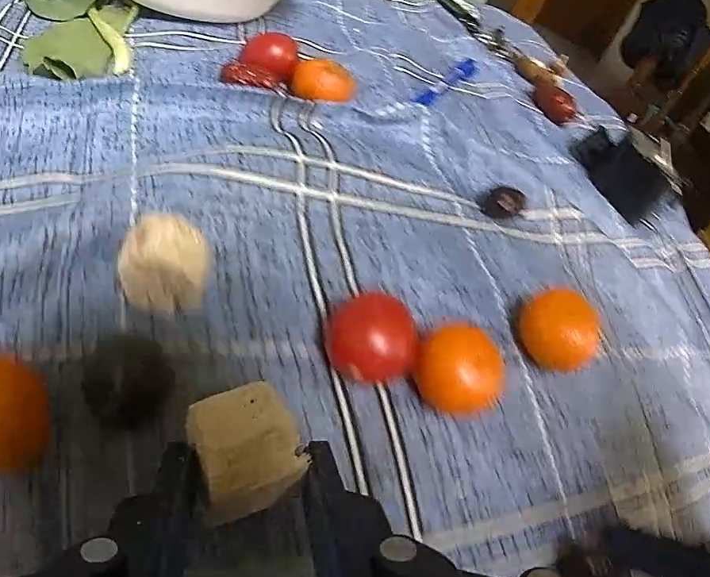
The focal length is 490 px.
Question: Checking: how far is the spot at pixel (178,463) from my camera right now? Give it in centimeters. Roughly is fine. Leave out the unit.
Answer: 10

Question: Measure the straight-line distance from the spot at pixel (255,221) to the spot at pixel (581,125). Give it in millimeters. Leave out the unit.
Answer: 351

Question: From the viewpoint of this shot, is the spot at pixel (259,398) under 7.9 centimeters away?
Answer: no

